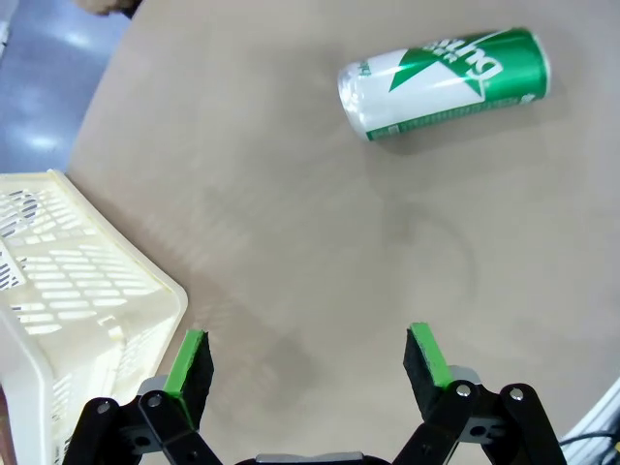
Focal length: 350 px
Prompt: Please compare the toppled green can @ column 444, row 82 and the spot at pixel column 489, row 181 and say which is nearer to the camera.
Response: The closer one is the toppled green can @ column 444, row 82.

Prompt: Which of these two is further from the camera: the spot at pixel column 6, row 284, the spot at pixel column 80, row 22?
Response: The more distant is the spot at pixel column 80, row 22.

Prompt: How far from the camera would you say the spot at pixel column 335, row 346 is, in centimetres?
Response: Somewhere near 27.5 centimetres.

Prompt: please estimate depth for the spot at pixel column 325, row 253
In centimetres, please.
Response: Roughly 26.7 centimetres from the viewpoint.

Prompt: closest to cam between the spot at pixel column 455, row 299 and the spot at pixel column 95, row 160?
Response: Going with the spot at pixel column 455, row 299.

